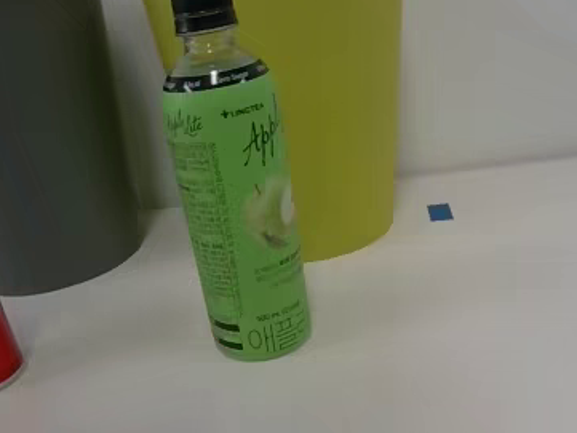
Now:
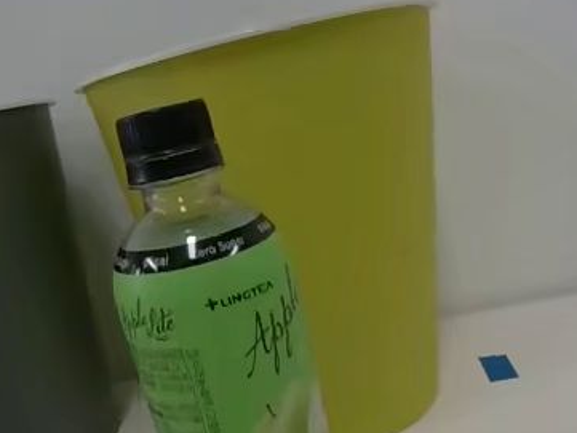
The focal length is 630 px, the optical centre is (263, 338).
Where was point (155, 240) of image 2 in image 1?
[192, 70]
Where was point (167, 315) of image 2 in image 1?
[197, 119]
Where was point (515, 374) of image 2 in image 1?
[451, 217]
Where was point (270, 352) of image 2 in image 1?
[260, 150]
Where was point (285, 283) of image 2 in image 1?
[272, 106]
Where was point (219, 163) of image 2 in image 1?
[235, 22]
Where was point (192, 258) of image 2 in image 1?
[214, 83]
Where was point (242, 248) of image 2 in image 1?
[246, 79]
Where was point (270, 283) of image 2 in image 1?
[263, 104]
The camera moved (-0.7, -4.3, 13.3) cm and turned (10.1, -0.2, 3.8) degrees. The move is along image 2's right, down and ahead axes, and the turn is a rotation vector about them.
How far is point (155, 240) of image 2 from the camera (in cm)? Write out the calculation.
Same point in image 1: (192, 70)
Lens distortion: small
Corrected for the turn = (192, 70) rotated by (-10.1, 0.2, -3.8) degrees = (185, 198)
Disparity in y = 198 − 240 = -42 px
Pixels from centre = 198 − 338 = -140 px
Depth = (focal length × move down − pixels from centre × move ahead) ÷ disparity = (630 × (-4.3) − (-140) × 13.3) ÷ (-42) = (-2709 − (-1862)) ÷ (-42) = -847 ÷ (-42) = 20.2 cm
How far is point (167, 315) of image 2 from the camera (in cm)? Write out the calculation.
Same point in image 1: (197, 119)
Lens distortion: small
Corrected for the turn = (197, 119) rotated by (-10.1, 0.2, -3.8) degrees = (192, 242)
Disparity in y = 242 − 315 = -73 px
Pixels from centre = 242 − 338 = -96 px
Depth = (focal length × move down − pixels from centre × move ahead) ÷ disparity = (630 × (-4.3) − (-96) × 13.3) ÷ (-73) = (-2709 − (-1276.8)) ÷ (-73) = -1432.2 ÷ (-73) = 19.6 cm
